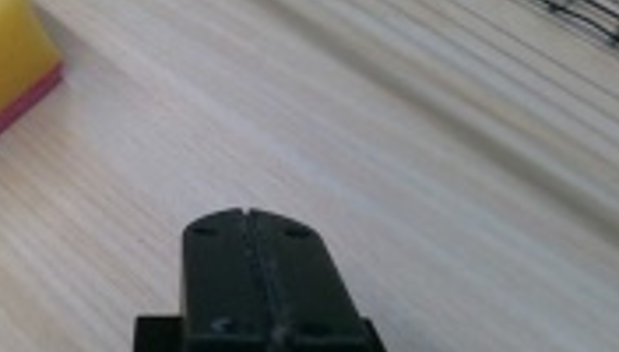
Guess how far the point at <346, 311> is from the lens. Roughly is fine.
approximately 8 centimetres
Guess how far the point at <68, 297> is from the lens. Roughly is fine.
approximately 14 centimetres
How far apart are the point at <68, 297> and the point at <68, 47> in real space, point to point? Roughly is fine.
approximately 6 centimetres
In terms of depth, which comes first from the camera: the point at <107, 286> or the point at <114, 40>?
the point at <107, 286>
